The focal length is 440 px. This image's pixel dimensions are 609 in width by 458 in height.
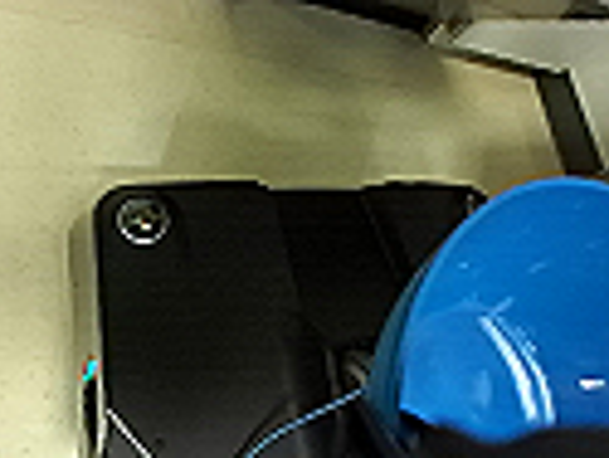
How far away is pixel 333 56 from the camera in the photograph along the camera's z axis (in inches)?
44.55

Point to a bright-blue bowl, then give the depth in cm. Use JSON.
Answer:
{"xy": [572, 304], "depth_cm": 18.1}

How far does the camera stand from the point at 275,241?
558mm

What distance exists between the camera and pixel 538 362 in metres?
0.19

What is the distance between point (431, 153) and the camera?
1.18 meters

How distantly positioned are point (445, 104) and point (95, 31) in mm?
908

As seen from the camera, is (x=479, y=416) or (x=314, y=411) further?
(x=314, y=411)

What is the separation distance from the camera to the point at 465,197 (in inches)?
29.57

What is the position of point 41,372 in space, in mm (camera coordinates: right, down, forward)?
(-400, 219, 665)

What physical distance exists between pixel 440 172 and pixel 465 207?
0.45 meters

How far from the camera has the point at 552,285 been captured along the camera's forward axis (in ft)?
0.59

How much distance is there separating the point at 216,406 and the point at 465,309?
13.61 inches

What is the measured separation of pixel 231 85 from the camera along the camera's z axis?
97.5 cm

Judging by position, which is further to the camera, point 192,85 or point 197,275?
point 192,85

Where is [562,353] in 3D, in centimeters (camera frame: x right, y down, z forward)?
(10.7, 5.2, 18.6)

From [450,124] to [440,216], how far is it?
2.063ft

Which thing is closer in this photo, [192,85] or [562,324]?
[562,324]

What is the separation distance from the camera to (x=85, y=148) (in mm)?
796
